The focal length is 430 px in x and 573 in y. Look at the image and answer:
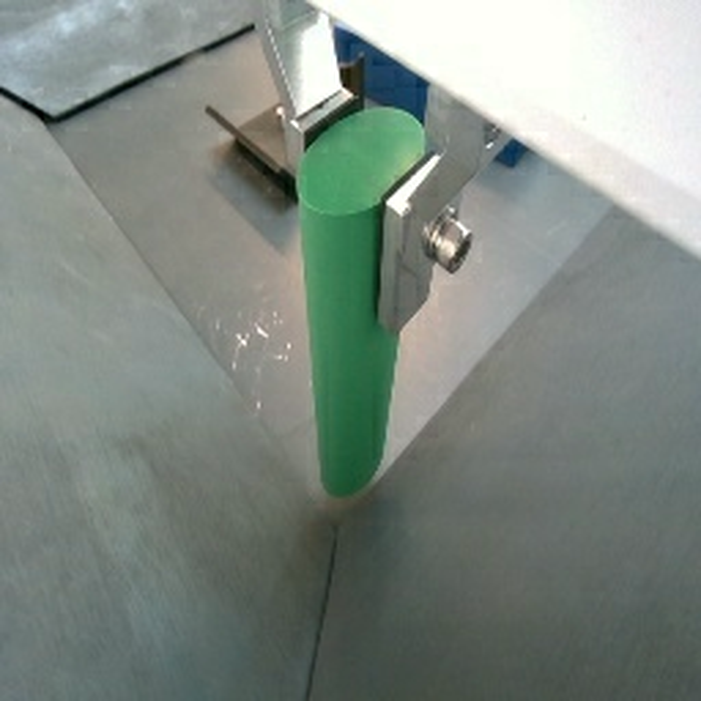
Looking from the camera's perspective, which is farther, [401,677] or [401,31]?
[401,677]

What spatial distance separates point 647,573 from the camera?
4.46 inches

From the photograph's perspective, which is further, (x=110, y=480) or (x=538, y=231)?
(x=538, y=231)

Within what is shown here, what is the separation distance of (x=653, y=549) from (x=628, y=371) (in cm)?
8.3

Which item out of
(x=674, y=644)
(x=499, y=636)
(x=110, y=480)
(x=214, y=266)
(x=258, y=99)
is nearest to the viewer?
(x=674, y=644)

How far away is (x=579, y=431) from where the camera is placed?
174 mm

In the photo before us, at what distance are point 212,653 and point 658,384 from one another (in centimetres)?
18.4

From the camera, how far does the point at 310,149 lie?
12.2 centimetres

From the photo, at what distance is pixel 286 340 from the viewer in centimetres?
32.1

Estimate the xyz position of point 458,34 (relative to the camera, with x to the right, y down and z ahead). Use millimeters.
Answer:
(22, -44, 79)

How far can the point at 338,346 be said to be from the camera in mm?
153

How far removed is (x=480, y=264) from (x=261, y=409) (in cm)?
19.9

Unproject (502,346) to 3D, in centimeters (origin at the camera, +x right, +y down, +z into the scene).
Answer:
(10.9, -0.2, 29.0)

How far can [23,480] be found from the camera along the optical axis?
15.6 centimetres

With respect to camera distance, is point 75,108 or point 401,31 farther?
point 75,108

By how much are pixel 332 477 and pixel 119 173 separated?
0.36 m

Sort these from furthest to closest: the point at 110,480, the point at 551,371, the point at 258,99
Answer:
the point at 258,99 → the point at 551,371 → the point at 110,480

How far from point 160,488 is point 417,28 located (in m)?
0.17

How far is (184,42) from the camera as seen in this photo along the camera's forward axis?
557 mm

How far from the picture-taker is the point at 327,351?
157 mm

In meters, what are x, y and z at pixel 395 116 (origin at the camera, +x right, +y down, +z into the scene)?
(0.016, -0.053, 0.128)

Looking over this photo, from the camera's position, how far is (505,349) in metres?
0.28

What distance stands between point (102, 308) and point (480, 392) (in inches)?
9.32
